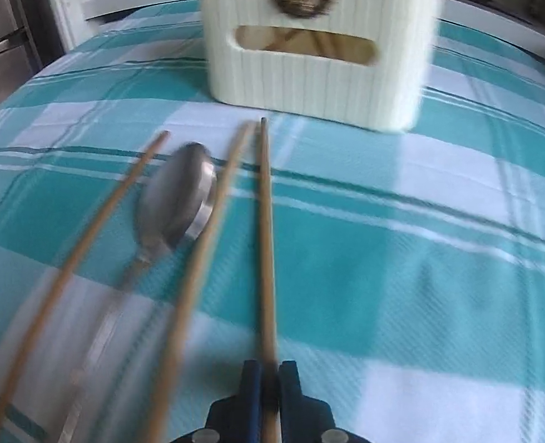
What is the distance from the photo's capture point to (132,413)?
0.358 ft

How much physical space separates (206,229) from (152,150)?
91mm

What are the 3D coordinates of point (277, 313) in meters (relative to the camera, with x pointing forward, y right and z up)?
(0.140, 0.002, -0.038)

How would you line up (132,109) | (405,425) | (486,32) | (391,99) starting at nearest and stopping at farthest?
1. (405,425)
2. (391,99)
3. (132,109)
4. (486,32)

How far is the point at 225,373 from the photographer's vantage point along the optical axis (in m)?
0.122

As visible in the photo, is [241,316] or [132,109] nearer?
[241,316]

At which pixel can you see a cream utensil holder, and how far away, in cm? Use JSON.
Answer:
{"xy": [318, 40], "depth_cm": 19.7}

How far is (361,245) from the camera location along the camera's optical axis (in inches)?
6.43

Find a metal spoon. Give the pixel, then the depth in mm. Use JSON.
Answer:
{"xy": [179, 200], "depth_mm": 165}

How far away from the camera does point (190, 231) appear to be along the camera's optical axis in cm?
16.3

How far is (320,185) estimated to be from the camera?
193mm

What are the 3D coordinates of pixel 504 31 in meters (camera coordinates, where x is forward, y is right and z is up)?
(0.466, 0.431, 0.386)

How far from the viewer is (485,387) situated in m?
0.112

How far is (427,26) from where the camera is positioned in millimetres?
171

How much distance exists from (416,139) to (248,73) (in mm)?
128

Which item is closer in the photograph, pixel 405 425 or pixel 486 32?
pixel 405 425

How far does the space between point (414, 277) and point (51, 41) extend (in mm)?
921

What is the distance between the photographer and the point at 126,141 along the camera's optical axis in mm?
236

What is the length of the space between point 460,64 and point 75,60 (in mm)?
533
